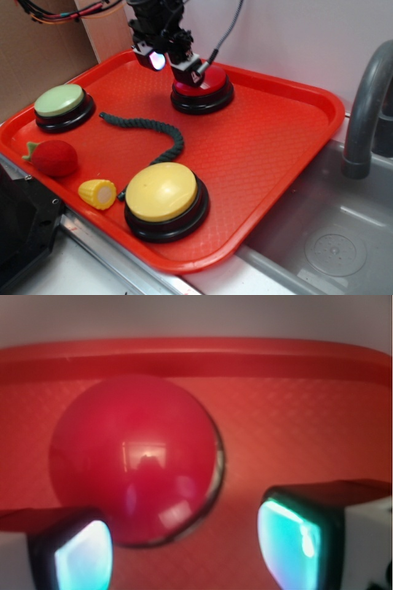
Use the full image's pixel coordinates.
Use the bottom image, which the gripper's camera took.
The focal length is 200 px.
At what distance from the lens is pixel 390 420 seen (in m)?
0.13

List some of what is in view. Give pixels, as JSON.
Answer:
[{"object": "red button", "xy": [132, 458]}]

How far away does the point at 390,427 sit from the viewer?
0.13 m
